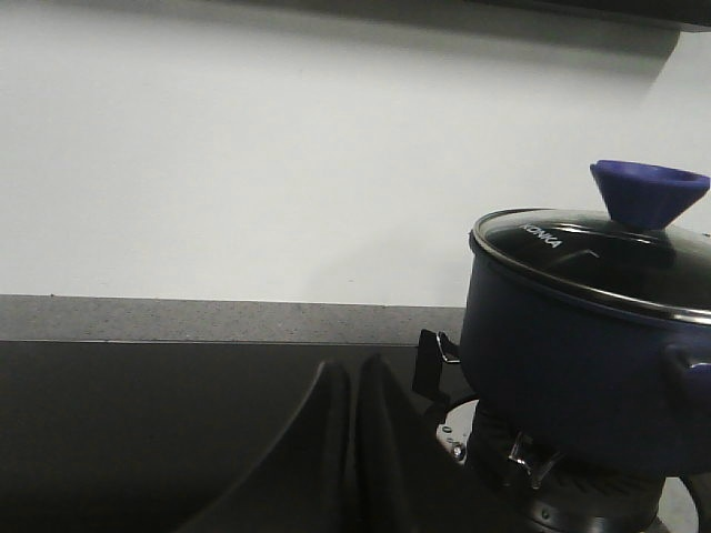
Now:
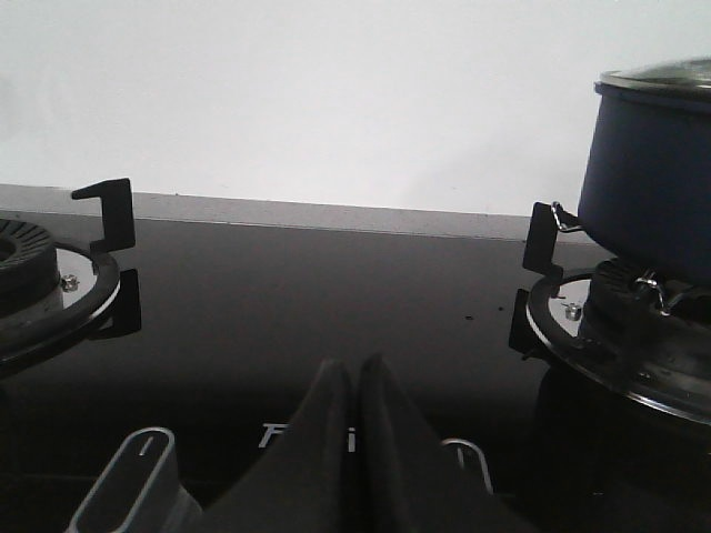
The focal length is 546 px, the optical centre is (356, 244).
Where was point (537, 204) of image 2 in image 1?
[423, 331]
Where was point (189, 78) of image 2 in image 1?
[64, 176]
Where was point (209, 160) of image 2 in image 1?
[88, 259]
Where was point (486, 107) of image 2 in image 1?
[379, 204]
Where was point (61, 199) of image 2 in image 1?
out of view
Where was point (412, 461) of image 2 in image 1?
on the gripper
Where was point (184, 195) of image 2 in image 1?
[60, 297]
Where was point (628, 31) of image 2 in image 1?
[508, 136]
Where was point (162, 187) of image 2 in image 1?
[34, 288]
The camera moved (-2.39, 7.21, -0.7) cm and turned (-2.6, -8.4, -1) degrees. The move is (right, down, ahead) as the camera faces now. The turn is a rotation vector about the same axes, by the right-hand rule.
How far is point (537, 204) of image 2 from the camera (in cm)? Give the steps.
Match in image 1: (423, 331)
Lens distortion: small
Corrected for the turn = (423, 331) rotated by (2.6, 8.4, 1) degrees = (504, 310)
Disparity in y = 310 − 204 = 106 px
Pixels from centre = 310 − 244 = 66 px
Depth = (focal length × move down − pixels from centre × move ahead) / disparity = (546 × 7.21 − 66 × (-0.7)) / 106 = (3936.66 − (-46.2)) / 106 = 3982.86 / 106 = 37.6 cm
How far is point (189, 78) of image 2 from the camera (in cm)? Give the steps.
Match in image 1: (64, 176)
Lens distortion: small
Corrected for the turn = (64, 176) rotated by (2.6, 8.4, 1) degrees = (160, 152)
Disparity in y = 152 − 78 = 74 px
Pixels from centre = 152 − 244 = -92 px
Depth = (focal length × move down − pixels from centre × move ahead) / disparity = (546 × 7.21 − (-92) × (-0.7)) / 74 = (3936.66 − 64.4) / 74 = 3872.26 / 74 = 52.3 cm
